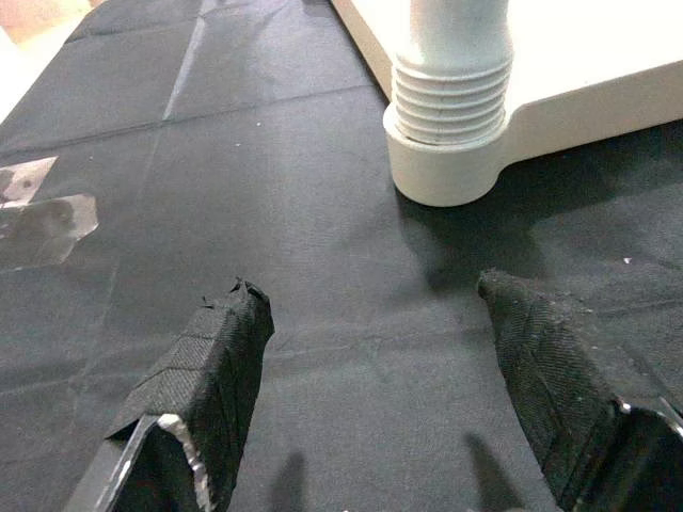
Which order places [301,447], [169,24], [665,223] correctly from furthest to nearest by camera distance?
1. [169,24]
2. [665,223]
3. [301,447]

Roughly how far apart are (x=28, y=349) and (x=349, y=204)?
0.161 meters

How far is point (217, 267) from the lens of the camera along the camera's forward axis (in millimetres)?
206

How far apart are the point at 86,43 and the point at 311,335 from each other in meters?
0.451

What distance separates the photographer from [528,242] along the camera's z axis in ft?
0.613

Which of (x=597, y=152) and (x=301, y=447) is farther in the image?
(x=597, y=152)

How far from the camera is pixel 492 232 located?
0.636ft

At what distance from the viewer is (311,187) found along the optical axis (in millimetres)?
236

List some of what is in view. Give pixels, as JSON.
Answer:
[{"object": "ribbed thread", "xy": [448, 97]}]

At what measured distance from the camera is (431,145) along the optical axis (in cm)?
18.7

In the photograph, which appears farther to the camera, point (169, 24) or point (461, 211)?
point (169, 24)

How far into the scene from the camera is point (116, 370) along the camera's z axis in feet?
0.580

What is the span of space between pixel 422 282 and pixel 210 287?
9.5 centimetres

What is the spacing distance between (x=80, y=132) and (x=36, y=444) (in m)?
0.242

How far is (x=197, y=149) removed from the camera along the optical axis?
280 millimetres

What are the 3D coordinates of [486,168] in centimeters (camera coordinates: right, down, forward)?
(6.3, -3.9, 19.3)

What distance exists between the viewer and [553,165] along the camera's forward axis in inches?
8.52

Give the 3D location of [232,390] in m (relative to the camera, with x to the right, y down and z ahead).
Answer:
(-0.020, 0.024, 0.077)
